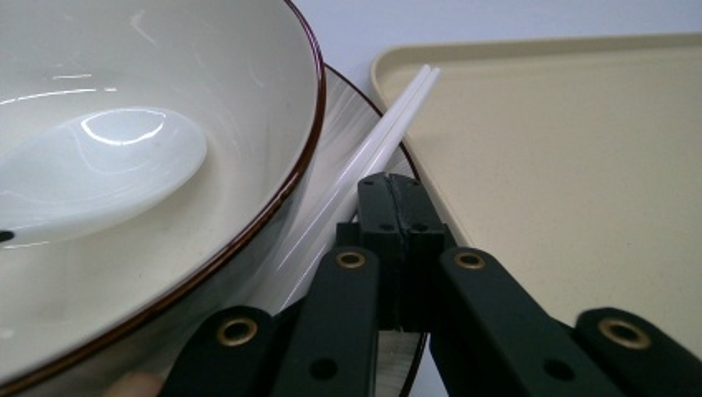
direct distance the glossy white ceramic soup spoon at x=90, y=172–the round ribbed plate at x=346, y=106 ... 9 cm
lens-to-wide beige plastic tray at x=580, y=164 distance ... 18 cm
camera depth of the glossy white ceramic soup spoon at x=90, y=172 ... 13 cm
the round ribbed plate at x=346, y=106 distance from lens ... 13 cm
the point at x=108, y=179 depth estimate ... 13 cm
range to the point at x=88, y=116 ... 14 cm
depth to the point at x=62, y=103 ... 14 cm
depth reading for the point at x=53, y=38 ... 13 cm
